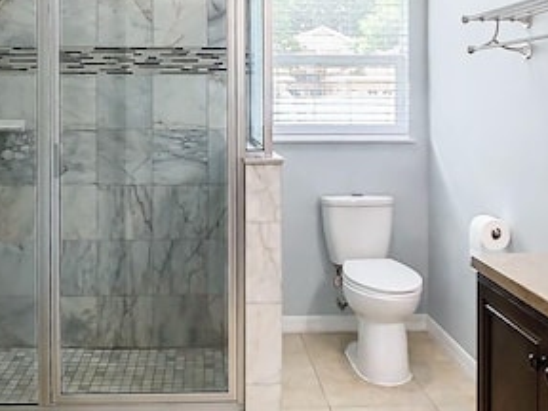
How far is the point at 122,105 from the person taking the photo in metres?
2.58

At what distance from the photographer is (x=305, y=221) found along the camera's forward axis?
11.4 feet

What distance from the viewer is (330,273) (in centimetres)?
354

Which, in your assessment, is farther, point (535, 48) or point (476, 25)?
point (476, 25)

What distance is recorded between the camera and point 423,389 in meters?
2.97

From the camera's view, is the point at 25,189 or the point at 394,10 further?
the point at 394,10

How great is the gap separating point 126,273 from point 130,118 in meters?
0.70

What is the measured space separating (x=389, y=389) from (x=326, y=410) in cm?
36

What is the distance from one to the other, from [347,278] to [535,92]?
118cm

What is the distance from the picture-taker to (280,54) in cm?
338

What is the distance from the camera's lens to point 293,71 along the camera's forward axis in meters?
3.39

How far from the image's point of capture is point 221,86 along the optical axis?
251 cm

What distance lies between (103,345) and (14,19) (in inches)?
57.0

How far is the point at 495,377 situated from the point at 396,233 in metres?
1.90

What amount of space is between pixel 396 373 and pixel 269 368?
79 cm

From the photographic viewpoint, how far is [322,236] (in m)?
3.50

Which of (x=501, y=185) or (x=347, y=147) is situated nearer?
(x=501, y=185)

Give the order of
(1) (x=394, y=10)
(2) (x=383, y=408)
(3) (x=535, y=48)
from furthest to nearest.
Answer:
(1) (x=394, y=10) → (2) (x=383, y=408) → (3) (x=535, y=48)

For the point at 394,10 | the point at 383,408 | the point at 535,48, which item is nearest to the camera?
the point at 535,48

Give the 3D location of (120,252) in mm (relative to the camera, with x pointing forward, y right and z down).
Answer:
(2786, -692, 198)

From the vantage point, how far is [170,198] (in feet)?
8.99

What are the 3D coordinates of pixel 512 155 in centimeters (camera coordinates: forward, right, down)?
(262, 98, -22)

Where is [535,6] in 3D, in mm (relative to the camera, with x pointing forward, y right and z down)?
(2211, 939, -723)
